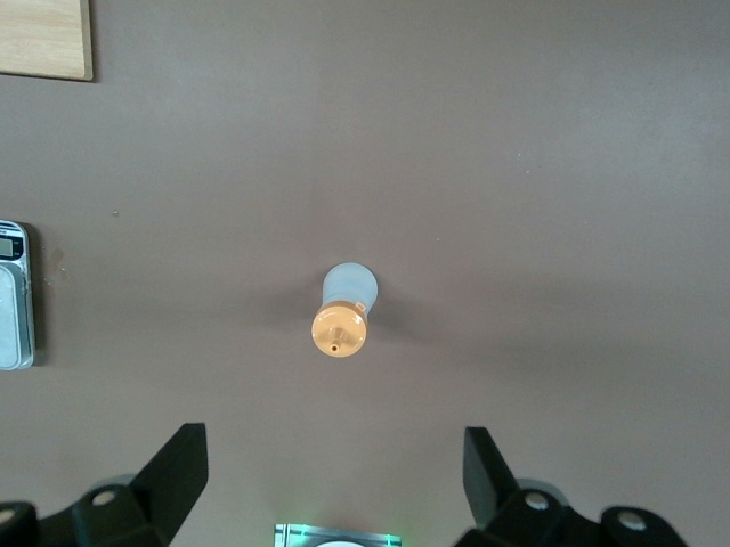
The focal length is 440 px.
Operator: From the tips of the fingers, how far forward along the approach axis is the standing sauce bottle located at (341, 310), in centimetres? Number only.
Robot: 26
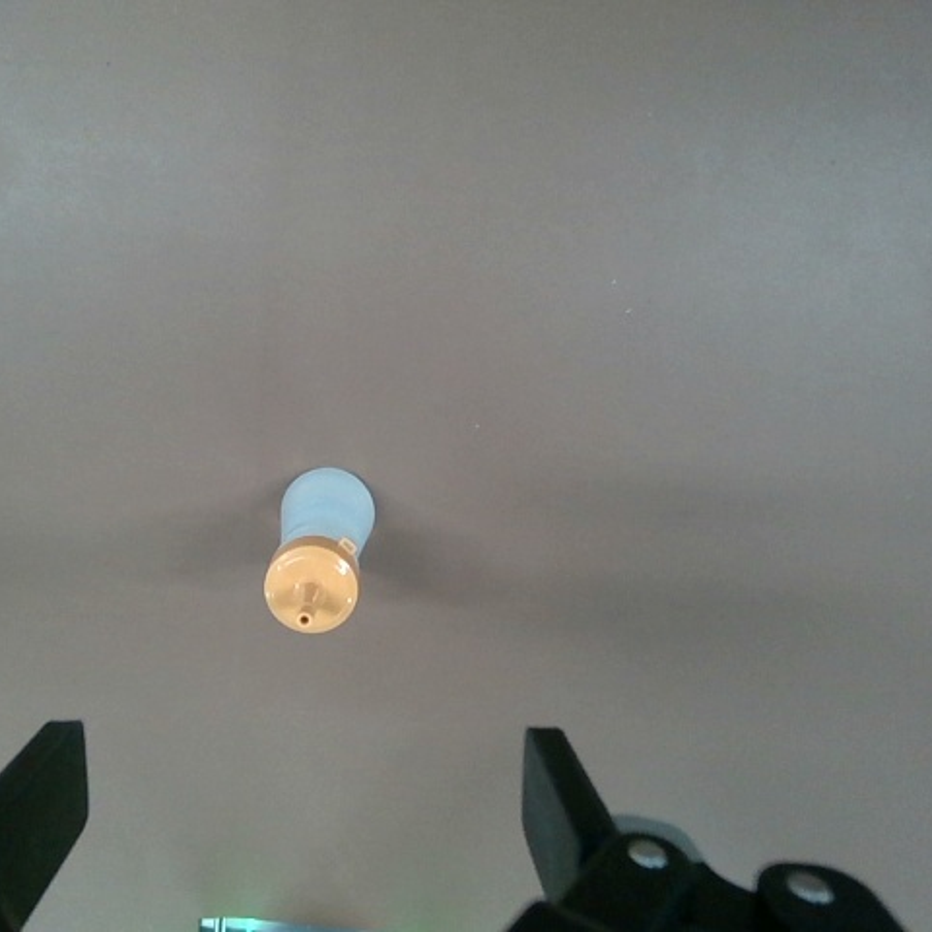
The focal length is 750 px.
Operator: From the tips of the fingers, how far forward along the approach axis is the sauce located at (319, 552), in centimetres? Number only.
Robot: 25
